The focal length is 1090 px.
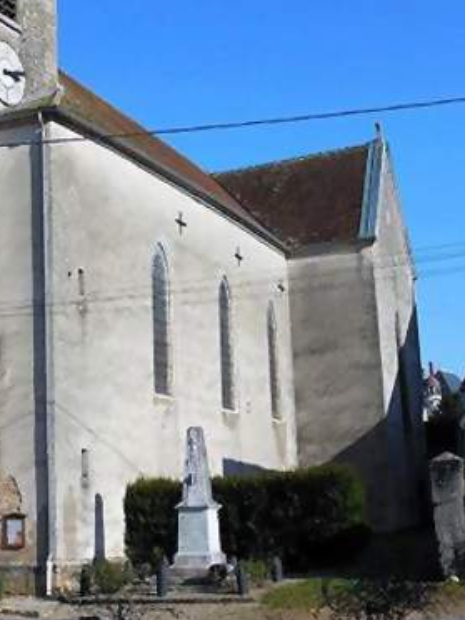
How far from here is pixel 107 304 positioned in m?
23.3

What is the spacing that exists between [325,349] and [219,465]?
7.32 m

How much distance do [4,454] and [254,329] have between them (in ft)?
36.7

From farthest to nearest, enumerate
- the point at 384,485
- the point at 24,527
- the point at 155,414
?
the point at 384,485 > the point at 155,414 > the point at 24,527

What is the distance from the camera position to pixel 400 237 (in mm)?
38512

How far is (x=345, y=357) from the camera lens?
3298 cm

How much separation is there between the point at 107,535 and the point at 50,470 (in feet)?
7.58

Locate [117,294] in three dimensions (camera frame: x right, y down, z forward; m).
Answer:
(-2.52, -0.35, 23.77)

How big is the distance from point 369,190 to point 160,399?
41.8 ft

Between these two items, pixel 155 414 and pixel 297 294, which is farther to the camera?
pixel 297 294

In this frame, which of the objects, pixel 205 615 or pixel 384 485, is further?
pixel 384 485

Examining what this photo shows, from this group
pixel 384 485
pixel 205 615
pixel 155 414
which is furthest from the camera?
pixel 384 485

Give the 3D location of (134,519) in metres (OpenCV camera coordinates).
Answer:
(-2.06, 4.34, 22.84)

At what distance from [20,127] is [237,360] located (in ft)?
32.6

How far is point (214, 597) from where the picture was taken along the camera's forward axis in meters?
18.8

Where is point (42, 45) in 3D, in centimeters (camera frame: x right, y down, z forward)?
(-452, -631, 2548)

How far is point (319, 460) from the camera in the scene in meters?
32.8

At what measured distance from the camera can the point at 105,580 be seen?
2061 cm

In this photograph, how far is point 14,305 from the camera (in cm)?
2175

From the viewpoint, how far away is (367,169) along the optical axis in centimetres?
3582

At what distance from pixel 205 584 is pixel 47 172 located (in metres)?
8.59

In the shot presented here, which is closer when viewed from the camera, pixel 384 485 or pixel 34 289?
pixel 34 289

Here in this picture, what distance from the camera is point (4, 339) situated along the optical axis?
71.4 feet
